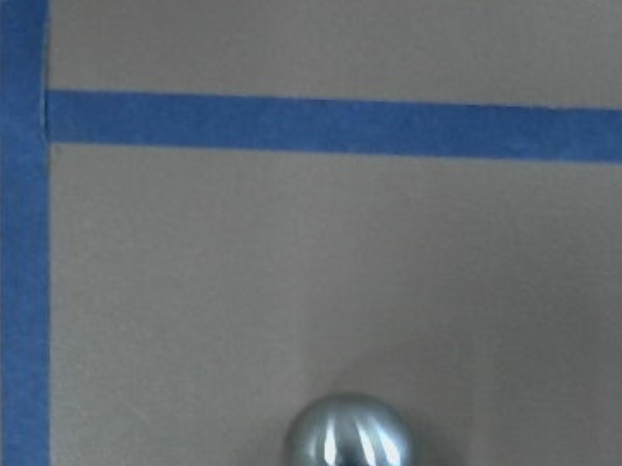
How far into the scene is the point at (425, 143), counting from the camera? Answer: Around 0.148 metres.
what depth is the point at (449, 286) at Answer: Roughly 0.150 metres.
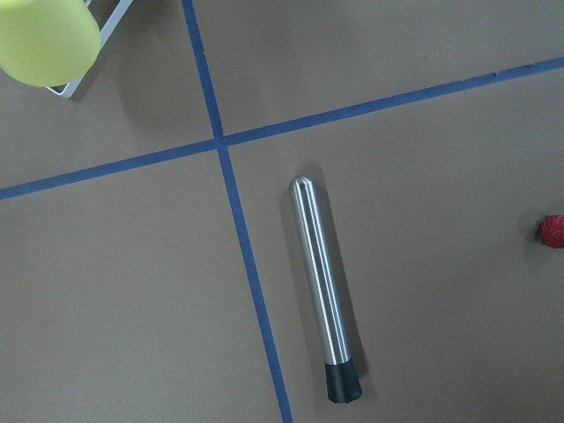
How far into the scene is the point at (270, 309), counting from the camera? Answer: Around 0.390 metres.
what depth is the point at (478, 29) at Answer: Roughly 0.380 metres.
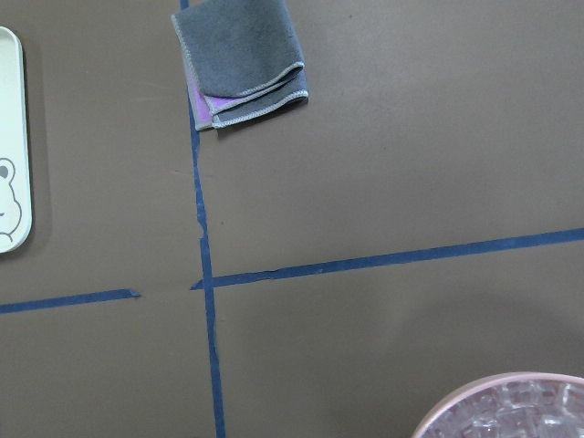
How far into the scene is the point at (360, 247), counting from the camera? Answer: Around 0.394 metres.
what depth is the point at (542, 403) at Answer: Roughly 0.297 metres.
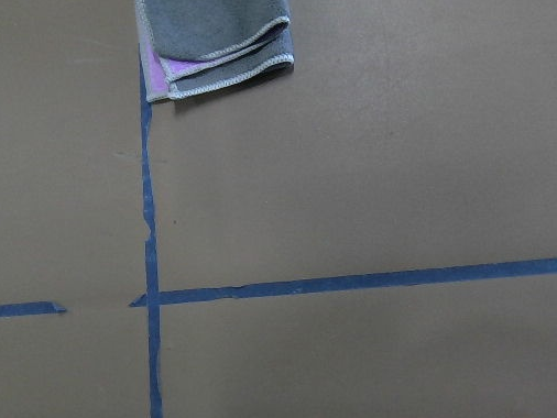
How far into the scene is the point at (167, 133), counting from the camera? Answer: Around 0.406 metres.
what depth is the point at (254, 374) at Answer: Roughly 0.362 metres.
